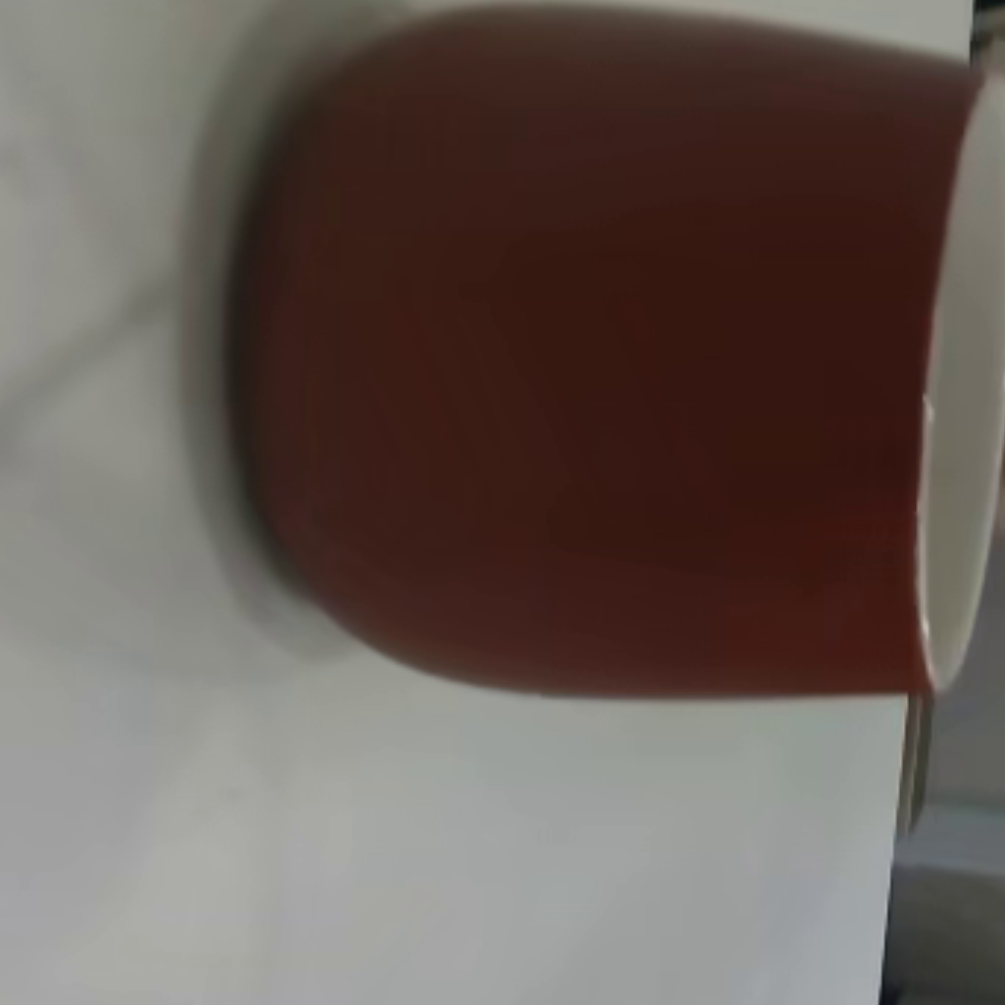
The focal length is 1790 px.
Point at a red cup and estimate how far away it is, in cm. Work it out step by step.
Location: (627, 301)
Edge pixels: (599, 696), (644, 12)
Size in pixels = sqrt((644 - 599)^2 + (696 - 12)^2) = 685 px
Physical size ≈ 8.4 cm
Depth = focal length * physical size / size in pixels = 1790 * 8.4 / 685 = 22.0 cm
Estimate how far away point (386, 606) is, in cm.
22.5
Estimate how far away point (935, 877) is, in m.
1.622
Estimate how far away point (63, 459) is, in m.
0.193
